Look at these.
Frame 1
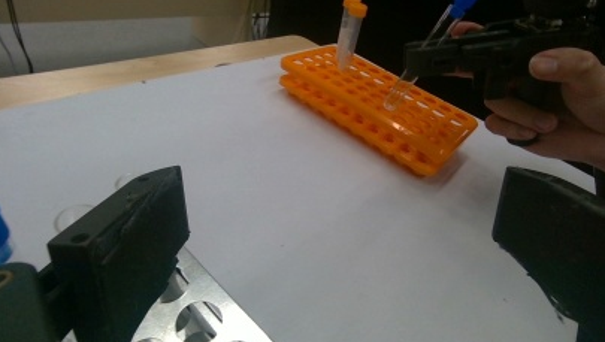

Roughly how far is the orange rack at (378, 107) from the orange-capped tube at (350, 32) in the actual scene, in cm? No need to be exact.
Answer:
10
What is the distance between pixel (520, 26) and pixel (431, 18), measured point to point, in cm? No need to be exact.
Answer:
88
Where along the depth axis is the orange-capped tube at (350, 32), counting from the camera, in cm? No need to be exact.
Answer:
40
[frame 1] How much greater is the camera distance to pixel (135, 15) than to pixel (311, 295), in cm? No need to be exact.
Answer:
119
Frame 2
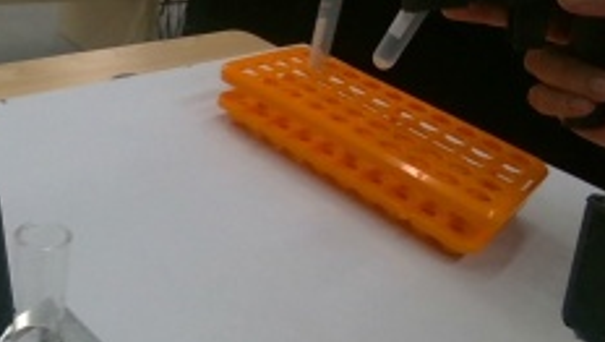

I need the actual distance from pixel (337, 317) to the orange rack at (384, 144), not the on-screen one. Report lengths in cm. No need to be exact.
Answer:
15
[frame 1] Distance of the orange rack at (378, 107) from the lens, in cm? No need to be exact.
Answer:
38
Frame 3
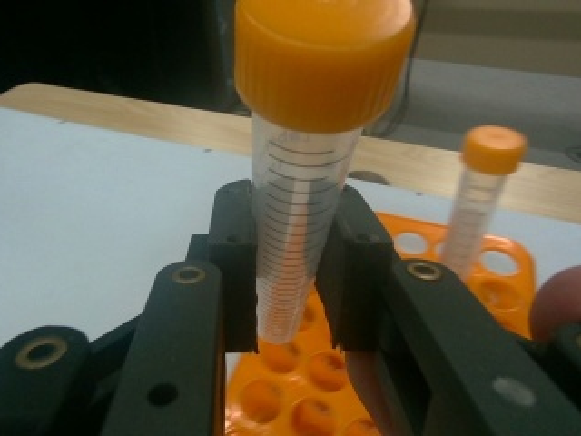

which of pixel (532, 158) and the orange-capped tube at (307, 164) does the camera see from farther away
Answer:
pixel (532, 158)
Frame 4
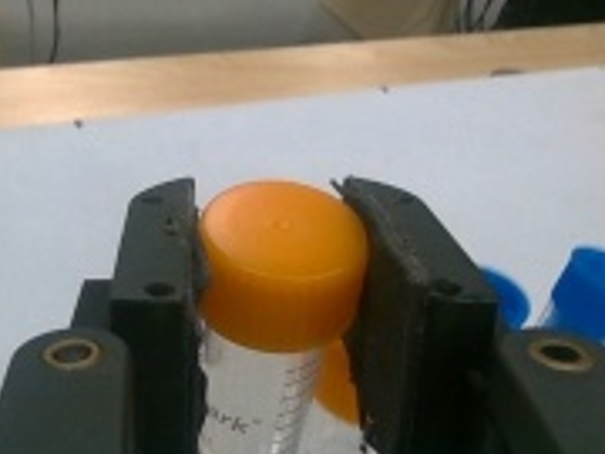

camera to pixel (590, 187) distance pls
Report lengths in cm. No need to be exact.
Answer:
43
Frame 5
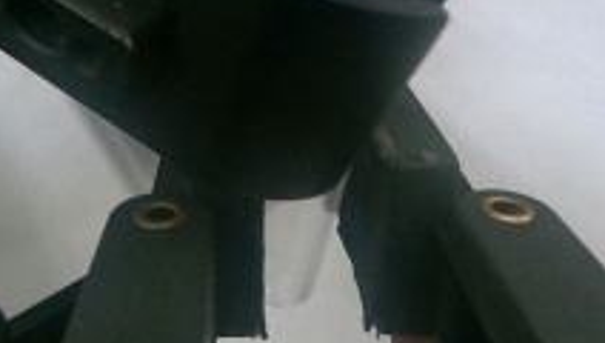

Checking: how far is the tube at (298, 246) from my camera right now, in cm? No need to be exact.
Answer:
10
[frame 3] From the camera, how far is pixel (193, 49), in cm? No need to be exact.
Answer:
148
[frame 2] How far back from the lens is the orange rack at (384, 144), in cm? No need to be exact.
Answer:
42
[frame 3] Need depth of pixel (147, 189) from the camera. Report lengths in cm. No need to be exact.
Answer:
35
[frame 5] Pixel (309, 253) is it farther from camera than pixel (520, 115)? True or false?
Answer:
false
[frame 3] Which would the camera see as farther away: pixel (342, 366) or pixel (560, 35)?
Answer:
pixel (560, 35)
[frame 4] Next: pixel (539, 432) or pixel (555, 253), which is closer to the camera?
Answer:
pixel (539, 432)
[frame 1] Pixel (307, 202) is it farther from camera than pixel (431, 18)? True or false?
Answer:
false
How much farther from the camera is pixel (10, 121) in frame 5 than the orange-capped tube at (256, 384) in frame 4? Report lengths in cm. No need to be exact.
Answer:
15
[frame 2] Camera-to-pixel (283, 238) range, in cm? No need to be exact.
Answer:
37
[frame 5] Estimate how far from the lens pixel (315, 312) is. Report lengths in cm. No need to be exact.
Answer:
20
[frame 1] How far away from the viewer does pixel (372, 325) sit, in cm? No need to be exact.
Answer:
23
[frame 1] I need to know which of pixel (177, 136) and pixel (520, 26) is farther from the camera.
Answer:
pixel (177, 136)
